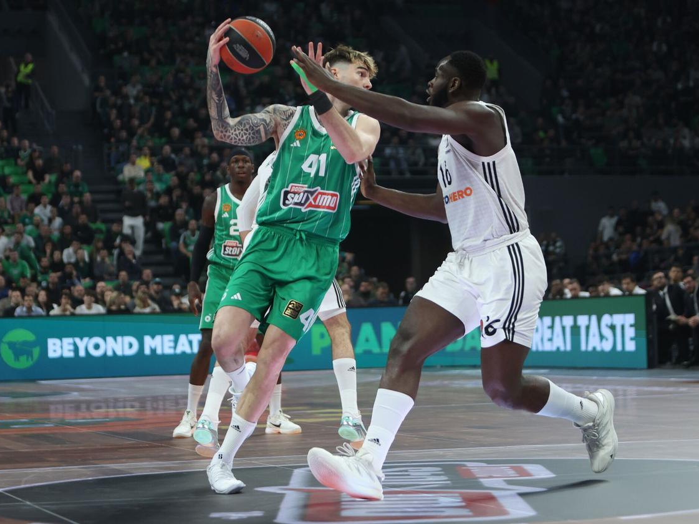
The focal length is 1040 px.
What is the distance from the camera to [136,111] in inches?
995

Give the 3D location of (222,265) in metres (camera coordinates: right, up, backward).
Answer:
(-1.04, -0.03, -8.56)

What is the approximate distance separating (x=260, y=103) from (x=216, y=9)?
5.30m

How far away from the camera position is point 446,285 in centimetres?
552

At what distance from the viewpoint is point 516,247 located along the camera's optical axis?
18.2ft

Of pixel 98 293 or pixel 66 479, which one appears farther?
pixel 98 293

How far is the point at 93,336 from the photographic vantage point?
18227 millimetres

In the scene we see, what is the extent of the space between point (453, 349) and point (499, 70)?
52.2 ft

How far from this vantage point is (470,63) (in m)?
5.53

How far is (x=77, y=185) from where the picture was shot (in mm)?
22238

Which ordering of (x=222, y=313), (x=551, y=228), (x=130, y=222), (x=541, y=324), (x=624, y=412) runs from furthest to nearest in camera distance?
(x=551, y=228) → (x=130, y=222) → (x=541, y=324) → (x=624, y=412) → (x=222, y=313)

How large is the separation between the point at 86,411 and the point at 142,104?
48.1 ft

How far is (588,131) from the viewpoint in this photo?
30144 millimetres

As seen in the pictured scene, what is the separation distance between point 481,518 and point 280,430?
4333 mm

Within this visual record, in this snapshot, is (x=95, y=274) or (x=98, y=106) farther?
(x=98, y=106)

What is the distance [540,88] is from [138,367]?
61.8 ft

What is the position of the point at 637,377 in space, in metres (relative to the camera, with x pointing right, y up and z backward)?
(4.14, -1.67, -14.96)

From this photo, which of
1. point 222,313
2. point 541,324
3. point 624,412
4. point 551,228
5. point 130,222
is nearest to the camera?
point 222,313

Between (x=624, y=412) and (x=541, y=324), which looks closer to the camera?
(x=624, y=412)

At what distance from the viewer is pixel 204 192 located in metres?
22.8

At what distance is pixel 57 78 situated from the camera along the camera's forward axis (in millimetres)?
29056

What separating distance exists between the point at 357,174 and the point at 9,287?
48.1ft

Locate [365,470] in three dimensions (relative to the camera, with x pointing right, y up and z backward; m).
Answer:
(0.08, -1.01, -5.08)
